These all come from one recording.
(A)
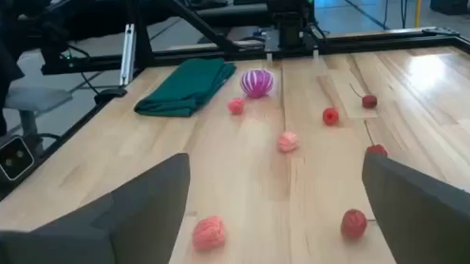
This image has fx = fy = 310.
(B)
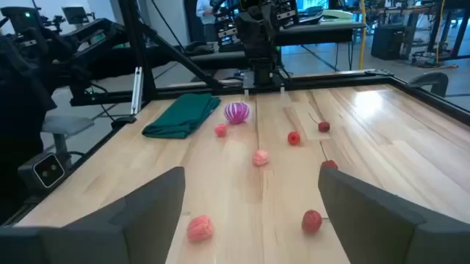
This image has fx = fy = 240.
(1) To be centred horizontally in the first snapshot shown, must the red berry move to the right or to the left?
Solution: left
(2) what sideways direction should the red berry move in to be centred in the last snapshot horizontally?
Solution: left
